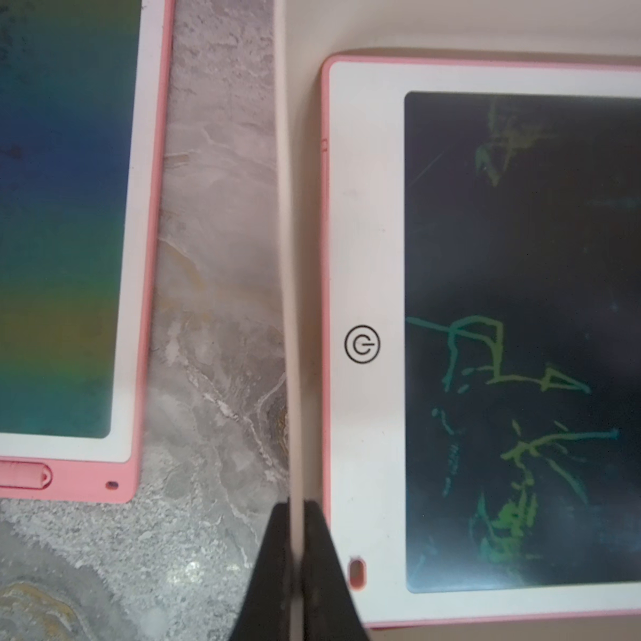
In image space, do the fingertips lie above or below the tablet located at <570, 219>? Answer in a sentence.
The fingertips appear below the tablet located at <570, 219> in the picture.
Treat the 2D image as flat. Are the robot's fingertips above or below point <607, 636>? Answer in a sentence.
The robot's fingertips appear above point <607, 636> in the 2D image.
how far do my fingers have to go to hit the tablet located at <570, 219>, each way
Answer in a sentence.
The displacement from the fingertips to the tablet located at <570, 219> in the end-effector frame is 0.099 metres right, 0.058 metres up and 0.068 metres forward.
